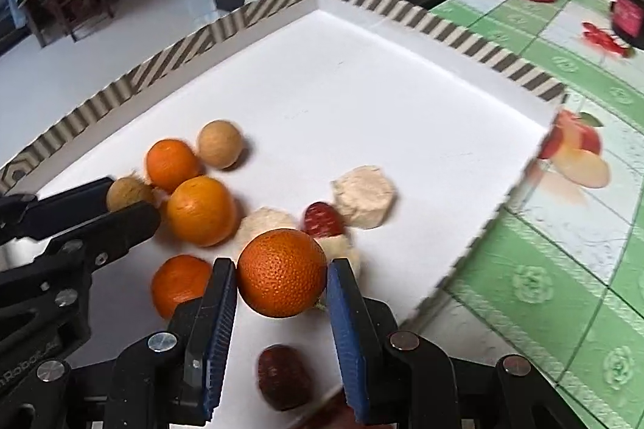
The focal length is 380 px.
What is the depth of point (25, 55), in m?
2.820
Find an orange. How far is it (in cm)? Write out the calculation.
Pixel: (281, 271)
Edge pixels: (280, 229), (284, 318)
Size in pixels = √((284 - 280)² + (318 - 229)²) = 89 px
Physical size ≈ 2.9 cm
Distance from the camera = focal length × physical size / size in pixels = 380 × 2.9 / 89 = 12.4 cm
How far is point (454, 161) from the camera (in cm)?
19.3
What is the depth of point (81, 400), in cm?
6.2
